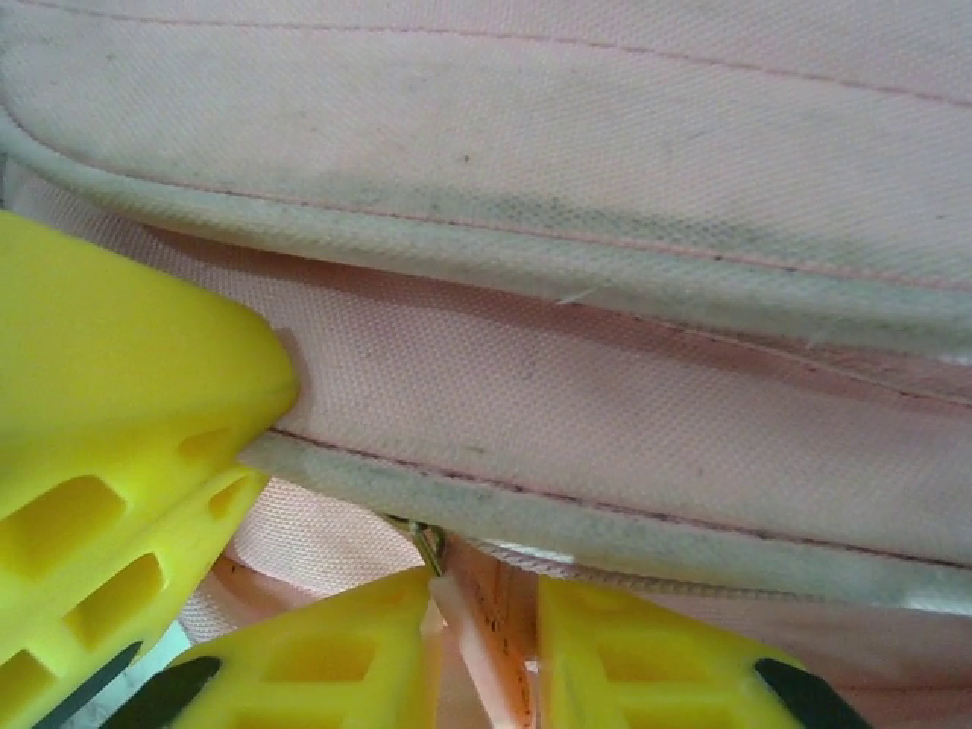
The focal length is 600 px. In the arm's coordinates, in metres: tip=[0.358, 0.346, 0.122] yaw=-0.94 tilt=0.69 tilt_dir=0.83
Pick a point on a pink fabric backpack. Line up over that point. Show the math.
Pink fabric backpack: pixel (609, 272)
Where the gripper would land: (489, 600)
Gap right in the picture ≈ 0.020 m
Gap up in the picture ≈ 0.037 m
Picture right, in the arm's axes = (cos(yaw), sin(yaw)) = (cos(-0.94), sin(-0.94)) = (0.590, -0.808)
Picture up, in the arm's axes = (-sin(yaw), cos(yaw)) = (0.808, 0.590)
Move = gap right · picture right + gap up · picture up = 0.020 · (0.590, -0.808) + 0.037 · (0.808, 0.590) = (0.042, 0.006) m
Goal = tip + move = (0.358, 0.346) + (0.042, 0.006) = (0.400, 0.352) m
Length of the move = √(0.042² + 0.006²) = 0.042 m
Lined up before moving (within 0.02 m)? 0.042 ≥ 0.02, so no
